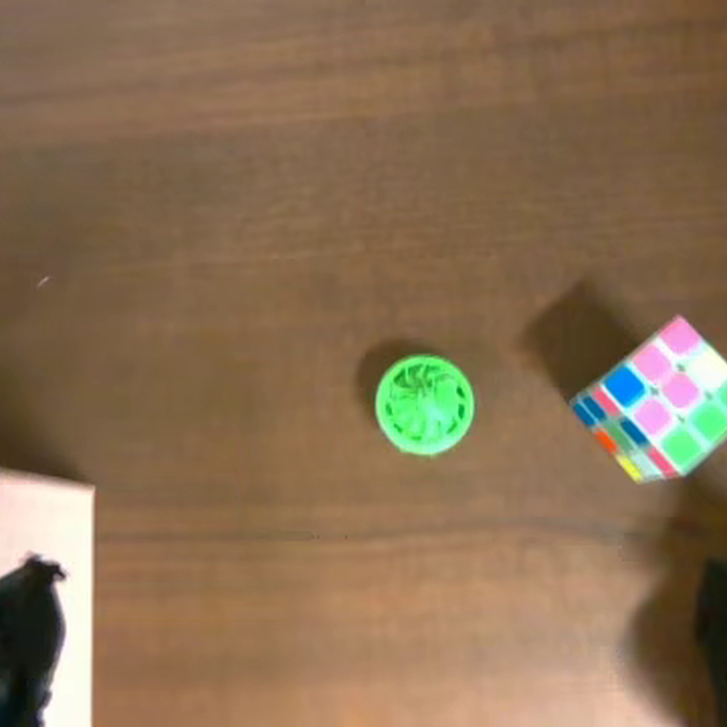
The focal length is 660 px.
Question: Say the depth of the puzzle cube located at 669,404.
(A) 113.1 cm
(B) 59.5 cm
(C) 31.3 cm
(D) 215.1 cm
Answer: (C) 31.3 cm

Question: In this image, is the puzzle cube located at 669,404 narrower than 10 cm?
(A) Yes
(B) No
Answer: (A) Yes

